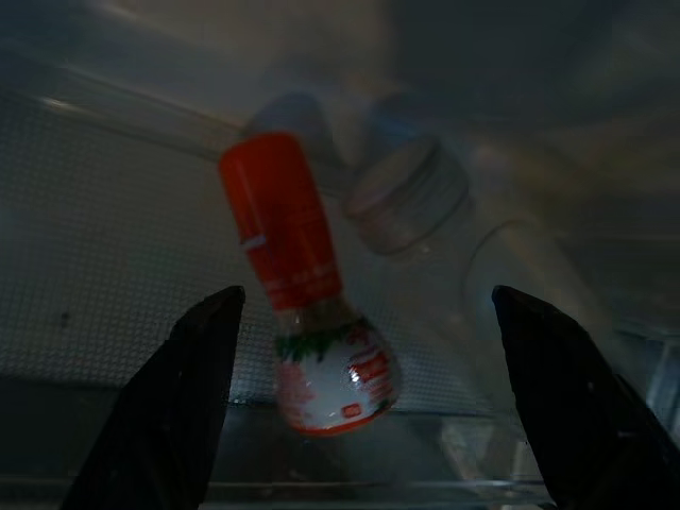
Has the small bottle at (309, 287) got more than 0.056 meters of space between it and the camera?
Yep
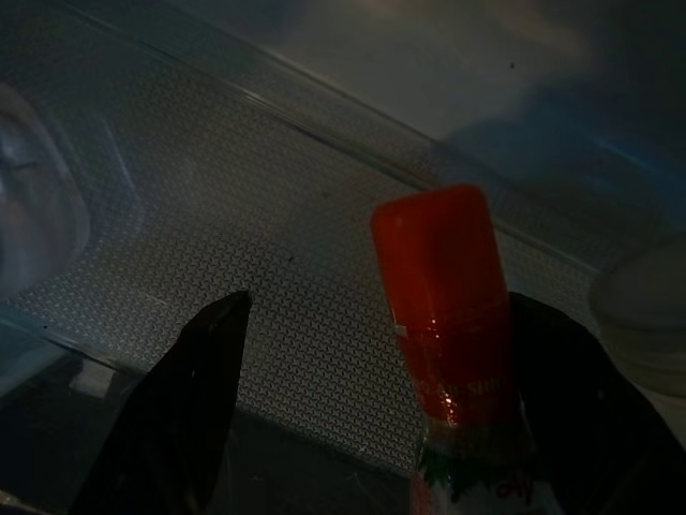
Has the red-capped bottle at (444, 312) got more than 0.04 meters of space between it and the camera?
Yep
